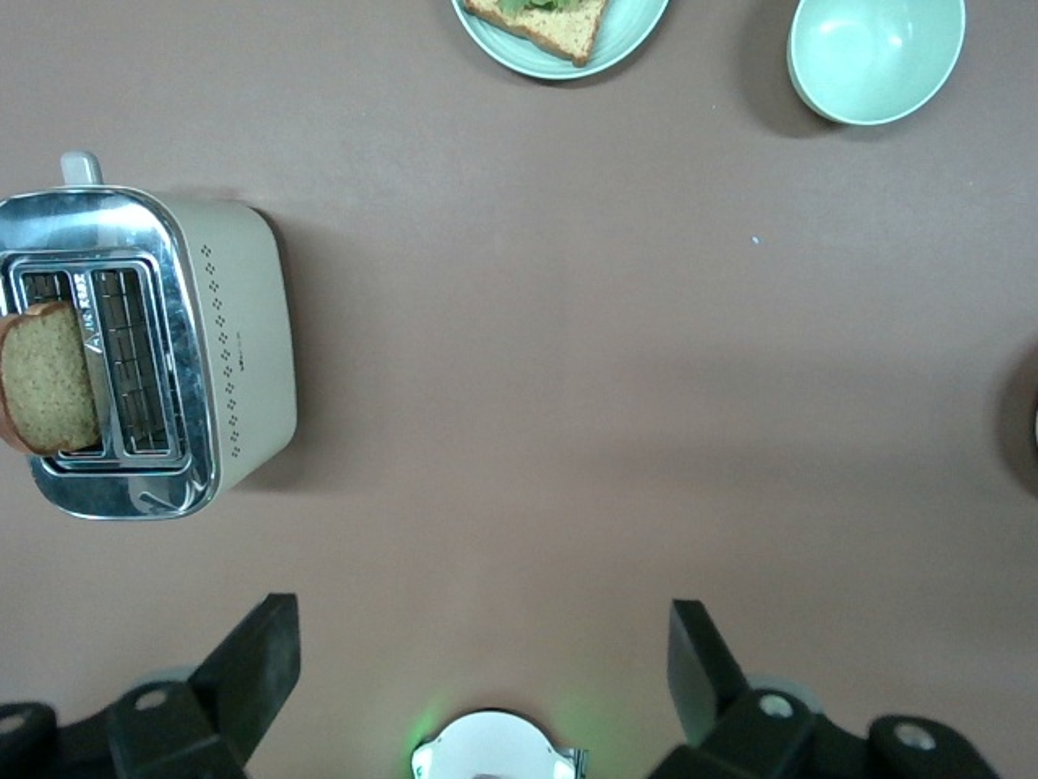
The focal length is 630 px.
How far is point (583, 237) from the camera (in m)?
0.591
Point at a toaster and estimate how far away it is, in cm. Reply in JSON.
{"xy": [171, 279], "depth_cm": 43.9}
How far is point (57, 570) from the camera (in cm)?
69.4
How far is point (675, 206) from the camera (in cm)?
58.2
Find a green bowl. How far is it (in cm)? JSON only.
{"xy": [870, 60], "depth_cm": 53.5}
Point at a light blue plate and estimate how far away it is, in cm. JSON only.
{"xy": [536, 64], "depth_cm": 55.0}
